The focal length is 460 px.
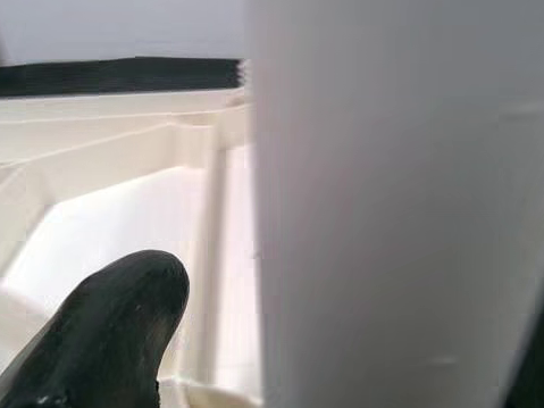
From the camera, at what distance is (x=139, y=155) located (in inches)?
10.85

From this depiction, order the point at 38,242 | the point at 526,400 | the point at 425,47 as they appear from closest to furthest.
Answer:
the point at 425,47
the point at 526,400
the point at 38,242

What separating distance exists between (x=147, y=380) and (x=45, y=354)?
0.020 metres

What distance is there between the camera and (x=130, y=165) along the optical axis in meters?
0.274

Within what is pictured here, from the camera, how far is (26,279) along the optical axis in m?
0.201

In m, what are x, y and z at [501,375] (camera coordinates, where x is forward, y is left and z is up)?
(0.067, -0.035, -0.026)

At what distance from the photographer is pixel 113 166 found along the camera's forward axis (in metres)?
0.273

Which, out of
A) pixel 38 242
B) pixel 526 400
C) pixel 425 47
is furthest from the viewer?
pixel 38 242

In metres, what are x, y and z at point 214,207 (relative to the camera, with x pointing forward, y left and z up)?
(0.246, 0.031, -0.002)

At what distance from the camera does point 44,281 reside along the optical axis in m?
0.200

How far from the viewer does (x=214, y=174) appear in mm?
268

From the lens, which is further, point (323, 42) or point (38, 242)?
point (38, 242)

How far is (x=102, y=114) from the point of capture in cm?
28.0

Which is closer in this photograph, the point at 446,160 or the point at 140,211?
the point at 446,160

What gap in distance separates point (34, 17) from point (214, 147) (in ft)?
1.152

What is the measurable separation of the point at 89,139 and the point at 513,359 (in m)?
0.265

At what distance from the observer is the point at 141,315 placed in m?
0.074

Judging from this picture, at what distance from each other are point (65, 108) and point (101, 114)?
21 millimetres

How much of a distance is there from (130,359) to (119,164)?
0.220 meters

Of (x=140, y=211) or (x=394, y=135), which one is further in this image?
(x=140, y=211)

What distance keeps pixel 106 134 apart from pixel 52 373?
24.1 centimetres

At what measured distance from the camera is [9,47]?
517mm

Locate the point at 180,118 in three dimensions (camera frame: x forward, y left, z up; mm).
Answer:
(282, 56, 52)
